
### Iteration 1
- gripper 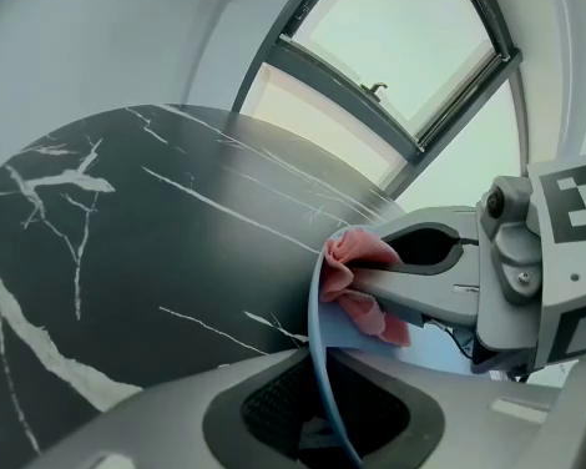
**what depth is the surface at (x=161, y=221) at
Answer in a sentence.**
By my estimate, the surface at (x=161, y=221) is 4.8 inches from the camera.

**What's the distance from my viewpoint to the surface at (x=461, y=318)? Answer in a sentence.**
Relative to the camera, the surface at (x=461, y=318) sits at a depth of 2.5 inches.

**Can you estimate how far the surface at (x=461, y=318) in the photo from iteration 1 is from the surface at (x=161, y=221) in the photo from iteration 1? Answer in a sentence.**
Taking depth into account, the surface at (x=161, y=221) in the photo from iteration 1 and the surface at (x=461, y=318) in the photo from iteration 1 are 7.5 inches apart.


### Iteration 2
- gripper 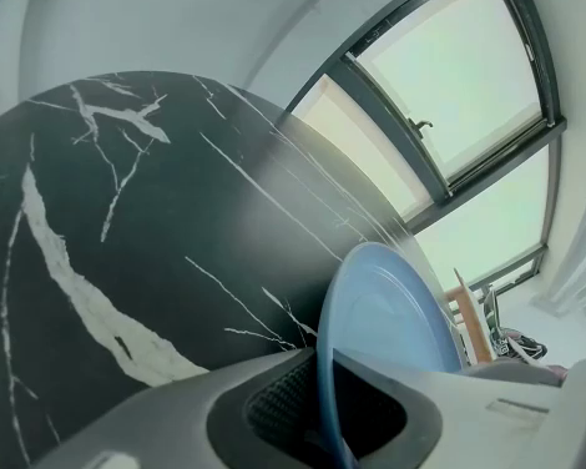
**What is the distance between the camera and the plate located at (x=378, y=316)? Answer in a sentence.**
Along the camera's viewing axis, the plate located at (x=378, y=316) is 5.8 inches out.

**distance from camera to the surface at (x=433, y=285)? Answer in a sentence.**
The range from the camera to the surface at (x=433, y=285) is 15.4 inches.

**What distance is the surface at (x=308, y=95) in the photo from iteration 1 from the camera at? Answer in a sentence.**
The surface at (x=308, y=95) in the photo from iteration 1 is at a depth of 25.7 inches.

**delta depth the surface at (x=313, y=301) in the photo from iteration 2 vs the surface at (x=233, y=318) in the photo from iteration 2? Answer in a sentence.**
Subtracting the depth of the surface at (x=233, y=318) in the photo from iteration 2 from that of the surface at (x=313, y=301) in the photo from iteration 2 gives 1.6 inches.

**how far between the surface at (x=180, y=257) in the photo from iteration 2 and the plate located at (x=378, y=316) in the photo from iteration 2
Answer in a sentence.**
Taking depth into account, the surface at (x=180, y=257) in the photo from iteration 2 and the plate located at (x=378, y=316) in the photo from iteration 2 are 6.3 inches apart.

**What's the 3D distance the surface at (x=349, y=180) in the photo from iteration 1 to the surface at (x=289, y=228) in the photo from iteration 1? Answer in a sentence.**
As the crow flies, the surface at (x=349, y=180) in the photo from iteration 1 to the surface at (x=289, y=228) in the photo from iteration 1 is 11.4 inches.

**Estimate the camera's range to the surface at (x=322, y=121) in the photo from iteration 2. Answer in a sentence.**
In camera coordinates, the surface at (x=322, y=121) in the photo from iteration 2 has a depth of 28.0 inches.

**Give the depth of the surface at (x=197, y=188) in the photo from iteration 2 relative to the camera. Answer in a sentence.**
The scene depth at the surface at (x=197, y=188) in the photo from iteration 2 is 5.0 inches.

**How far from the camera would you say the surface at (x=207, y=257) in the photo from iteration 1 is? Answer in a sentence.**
The image puts the surface at (x=207, y=257) in the photo from iteration 1 at a depth of 4.8 inches.

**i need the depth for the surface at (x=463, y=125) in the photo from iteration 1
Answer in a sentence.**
The estimated depth of the surface at (x=463, y=125) in the photo from iteration 1 from the camera is 27.3 inches.

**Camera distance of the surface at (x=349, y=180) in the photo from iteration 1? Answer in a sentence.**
The z-distance from the camera to the surface at (x=349, y=180) in the photo from iteration 1 is 16.3 inches.

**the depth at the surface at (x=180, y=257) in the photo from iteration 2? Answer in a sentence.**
The camera sees the surface at (x=180, y=257) in the photo from iteration 2 at a depth of 3.7 inches.

